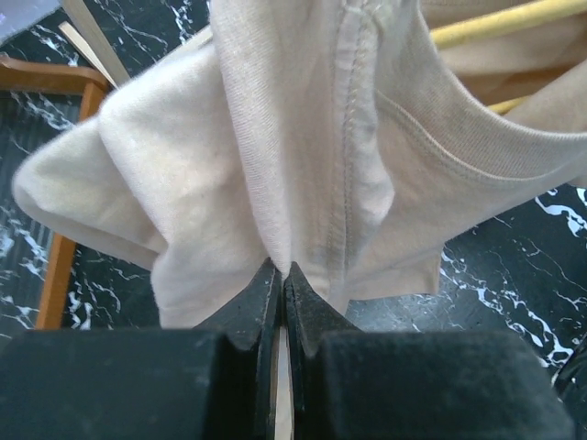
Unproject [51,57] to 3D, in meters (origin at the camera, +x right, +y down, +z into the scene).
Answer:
(-0.282, -0.198, 0.426)

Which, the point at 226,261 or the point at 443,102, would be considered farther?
the point at 226,261

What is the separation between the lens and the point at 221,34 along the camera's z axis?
103mm

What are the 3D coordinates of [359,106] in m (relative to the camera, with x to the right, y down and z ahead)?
(0.024, -0.038, 0.119)

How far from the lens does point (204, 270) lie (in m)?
0.159

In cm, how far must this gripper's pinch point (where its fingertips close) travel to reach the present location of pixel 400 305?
26.6

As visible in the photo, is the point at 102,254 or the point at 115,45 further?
the point at 115,45

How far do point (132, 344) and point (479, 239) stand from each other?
0.429m

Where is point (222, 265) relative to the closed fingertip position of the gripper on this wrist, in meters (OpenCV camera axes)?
(-0.027, 0.000, 0.010)

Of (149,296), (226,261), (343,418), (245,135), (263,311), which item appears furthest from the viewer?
(149,296)

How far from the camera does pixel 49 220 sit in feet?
0.513

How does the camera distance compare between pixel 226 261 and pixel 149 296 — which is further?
pixel 149 296

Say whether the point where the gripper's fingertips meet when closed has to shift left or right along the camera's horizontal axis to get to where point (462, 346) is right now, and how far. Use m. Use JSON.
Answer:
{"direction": "right", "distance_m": 0.018}

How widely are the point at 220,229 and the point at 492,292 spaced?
34.7 centimetres

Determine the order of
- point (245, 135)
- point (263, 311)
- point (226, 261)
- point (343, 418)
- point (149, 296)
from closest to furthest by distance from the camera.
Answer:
point (343, 418) → point (263, 311) → point (245, 135) → point (226, 261) → point (149, 296)

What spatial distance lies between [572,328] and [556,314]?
0.069 ft

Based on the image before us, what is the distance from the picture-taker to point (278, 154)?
0.399 ft

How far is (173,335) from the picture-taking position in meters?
0.034

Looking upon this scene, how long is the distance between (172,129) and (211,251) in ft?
0.172

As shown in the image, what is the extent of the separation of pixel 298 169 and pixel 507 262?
1.165ft

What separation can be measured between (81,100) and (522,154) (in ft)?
1.458

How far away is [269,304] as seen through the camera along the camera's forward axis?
95mm

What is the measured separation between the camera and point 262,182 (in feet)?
0.389

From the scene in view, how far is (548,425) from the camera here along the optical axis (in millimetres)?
29

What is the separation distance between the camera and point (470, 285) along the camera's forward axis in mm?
384

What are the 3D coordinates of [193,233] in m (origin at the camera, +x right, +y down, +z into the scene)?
(-0.038, 0.004, 0.146)

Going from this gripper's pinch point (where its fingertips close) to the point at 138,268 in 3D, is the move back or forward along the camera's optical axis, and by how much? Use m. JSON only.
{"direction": "forward", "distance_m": 0.222}
